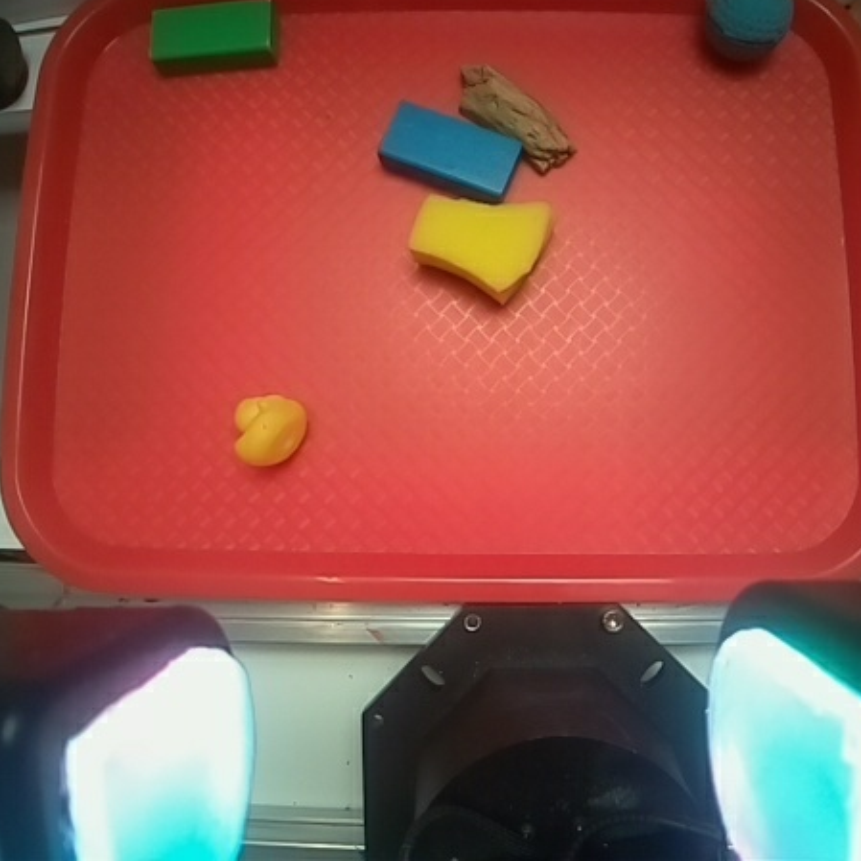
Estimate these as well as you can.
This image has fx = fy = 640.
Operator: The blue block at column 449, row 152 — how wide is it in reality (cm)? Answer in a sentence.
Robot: The estimated width of the blue block at column 449, row 152 is 3.2 cm.
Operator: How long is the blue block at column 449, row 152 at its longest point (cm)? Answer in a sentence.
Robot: Judging from the image, the blue block at column 449, row 152 is about 5.9 cm long.
